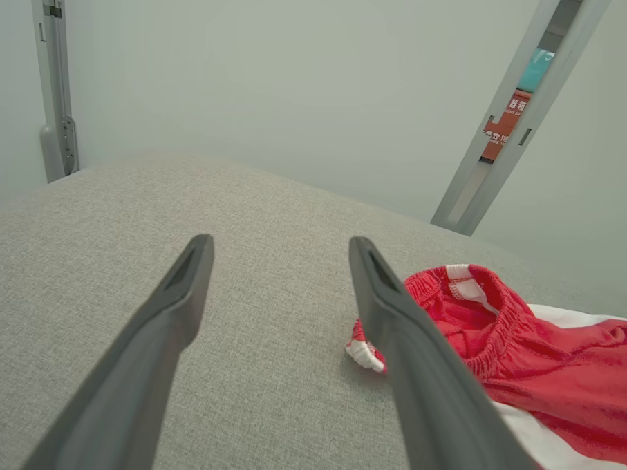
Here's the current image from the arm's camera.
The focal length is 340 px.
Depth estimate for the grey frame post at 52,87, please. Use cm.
69.0

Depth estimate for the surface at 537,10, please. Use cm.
60.0

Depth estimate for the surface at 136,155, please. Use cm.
48.3

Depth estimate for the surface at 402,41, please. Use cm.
65.0

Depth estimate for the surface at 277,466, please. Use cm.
18.8

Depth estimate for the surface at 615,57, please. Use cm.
61.2

